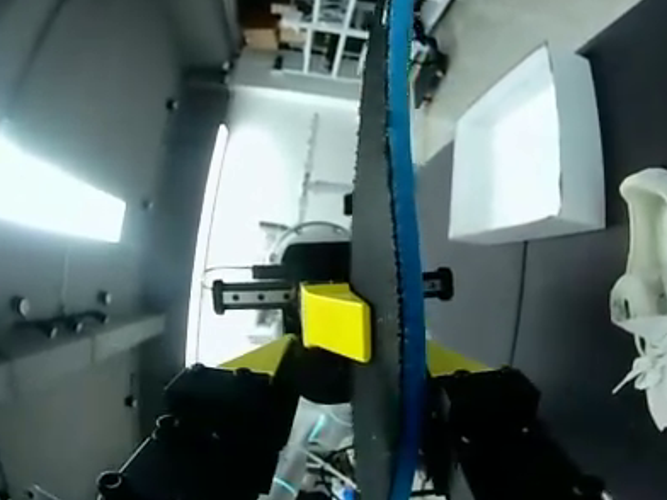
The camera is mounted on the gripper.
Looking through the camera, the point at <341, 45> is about 398 cm away.
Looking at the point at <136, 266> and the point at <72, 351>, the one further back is the point at <136, 266>.
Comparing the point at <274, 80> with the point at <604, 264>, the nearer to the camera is the point at <604, 264>.
